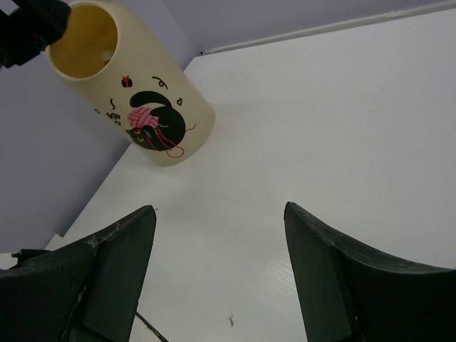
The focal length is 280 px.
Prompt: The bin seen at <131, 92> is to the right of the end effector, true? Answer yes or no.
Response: No.

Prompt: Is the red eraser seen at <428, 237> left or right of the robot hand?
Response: Not in frame.

